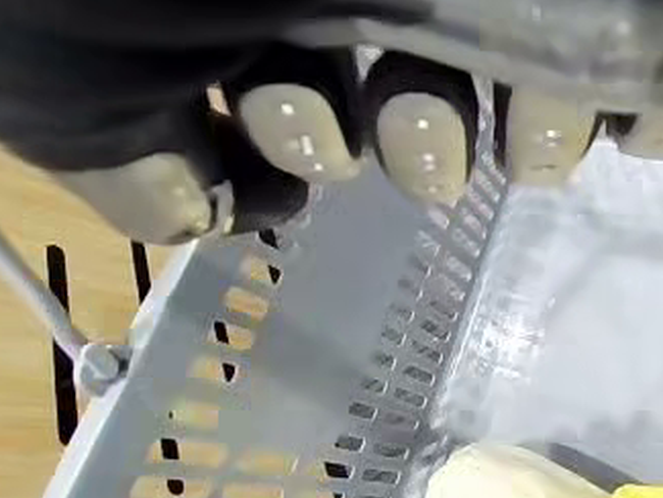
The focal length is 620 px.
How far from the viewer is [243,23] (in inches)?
2.38

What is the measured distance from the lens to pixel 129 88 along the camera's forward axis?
64mm

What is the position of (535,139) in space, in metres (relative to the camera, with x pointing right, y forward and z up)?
(0.027, 0.077, 0.014)

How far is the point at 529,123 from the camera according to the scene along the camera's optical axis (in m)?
0.073

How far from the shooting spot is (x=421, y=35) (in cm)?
6.1

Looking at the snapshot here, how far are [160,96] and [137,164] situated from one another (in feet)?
0.045

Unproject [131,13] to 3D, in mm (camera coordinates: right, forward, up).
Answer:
(-18, 58, 21)

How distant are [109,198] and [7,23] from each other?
30mm

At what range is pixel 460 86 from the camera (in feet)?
0.225

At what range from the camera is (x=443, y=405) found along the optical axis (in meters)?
0.336

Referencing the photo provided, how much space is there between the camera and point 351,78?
7.5 centimetres

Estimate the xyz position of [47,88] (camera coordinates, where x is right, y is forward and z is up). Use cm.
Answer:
(-2.7, 6.4, 1.6)

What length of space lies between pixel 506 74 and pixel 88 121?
0.144ft

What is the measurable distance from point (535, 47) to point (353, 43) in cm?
1.9

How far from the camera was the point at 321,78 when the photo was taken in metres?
0.070

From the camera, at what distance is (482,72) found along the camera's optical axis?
0.061m

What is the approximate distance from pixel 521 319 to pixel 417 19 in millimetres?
294

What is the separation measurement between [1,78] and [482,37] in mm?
47
